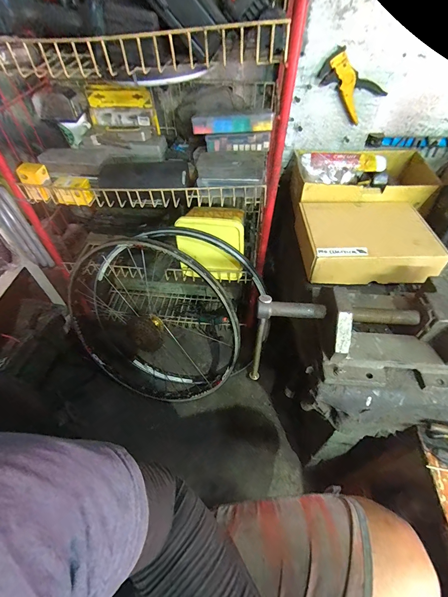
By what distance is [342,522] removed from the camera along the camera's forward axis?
0.354 metres

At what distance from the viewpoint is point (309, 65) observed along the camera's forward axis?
2.233ft

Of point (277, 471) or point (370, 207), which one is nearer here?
point (370, 207)

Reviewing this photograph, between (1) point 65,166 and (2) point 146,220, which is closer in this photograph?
(1) point 65,166

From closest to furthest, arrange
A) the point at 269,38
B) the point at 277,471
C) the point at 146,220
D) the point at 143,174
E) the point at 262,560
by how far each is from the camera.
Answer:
the point at 262,560 < the point at 269,38 < the point at 143,174 < the point at 277,471 < the point at 146,220

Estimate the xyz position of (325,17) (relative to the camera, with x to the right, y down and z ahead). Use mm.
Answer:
(223, -615, 620)

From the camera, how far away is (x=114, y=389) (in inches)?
39.72

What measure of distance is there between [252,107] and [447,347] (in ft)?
2.509

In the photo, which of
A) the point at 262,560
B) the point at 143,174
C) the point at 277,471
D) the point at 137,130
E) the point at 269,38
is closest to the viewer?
the point at 262,560

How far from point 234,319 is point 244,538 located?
49.6 cm

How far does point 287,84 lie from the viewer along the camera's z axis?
488mm

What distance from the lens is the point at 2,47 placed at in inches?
20.03

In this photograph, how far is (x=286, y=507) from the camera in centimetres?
38.1

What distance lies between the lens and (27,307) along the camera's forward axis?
91.4cm

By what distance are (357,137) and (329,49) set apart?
22.0 centimetres

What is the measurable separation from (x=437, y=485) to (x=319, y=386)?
0.227m

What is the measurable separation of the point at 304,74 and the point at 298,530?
906 mm

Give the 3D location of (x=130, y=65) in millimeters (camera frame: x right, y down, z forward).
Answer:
(-167, -417, 508)

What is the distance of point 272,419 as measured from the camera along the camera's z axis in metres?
0.975

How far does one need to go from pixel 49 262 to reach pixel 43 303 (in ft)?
0.450

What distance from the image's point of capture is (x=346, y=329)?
0.443 metres

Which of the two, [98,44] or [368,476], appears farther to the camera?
[368,476]

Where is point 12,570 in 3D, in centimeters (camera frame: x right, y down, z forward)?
(-9.8, 12.7, 13.2)
